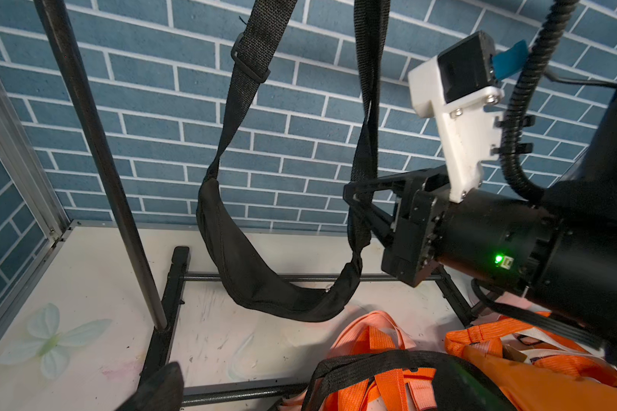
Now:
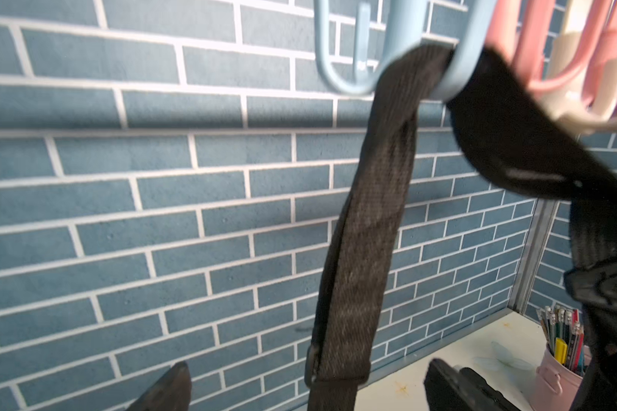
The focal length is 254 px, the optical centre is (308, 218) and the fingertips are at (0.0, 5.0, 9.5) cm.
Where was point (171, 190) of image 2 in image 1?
out of view
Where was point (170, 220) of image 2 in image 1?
[238, 20]
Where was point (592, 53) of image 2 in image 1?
out of view
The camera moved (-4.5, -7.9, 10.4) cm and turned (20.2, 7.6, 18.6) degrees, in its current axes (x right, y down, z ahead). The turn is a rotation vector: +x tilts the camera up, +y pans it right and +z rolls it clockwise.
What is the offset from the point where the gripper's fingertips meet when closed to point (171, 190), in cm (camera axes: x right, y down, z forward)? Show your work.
In image 1: out of view, so can't triangulate
Depth ≈ 29.4 cm
Right of the camera ≈ -15.8 cm
Down from the camera ≈ -3.0 cm
Offset = (right, down, depth) - fingertips = (-15.8, -3.0, 29.4) - (0.0, 5.0, 9.5) = (-15.8, -8.0, 19.9) cm
Would closing now pinch that exact spot? no
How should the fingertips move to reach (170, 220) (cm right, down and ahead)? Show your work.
In image 1: (238, 20)
Lens distortion: small, but non-square pixels can throw off triangulation
Depth ≈ 30.3 cm
Right of the camera = (x - centre x) · depth / focal length = (170 - 308) · 30.3 / 254 = -16.5 cm
Down from the camera = (y - centre y) · depth / focal length = (220 - 218) · 30.3 / 254 = 0.2 cm
Offset = (right, down, depth) - fingertips = (-16.5, 0.2, 30.3) - (0.0, 5.0, 9.5) = (-16.5, -4.8, 20.8) cm
Would closing now pinch that exact spot? no
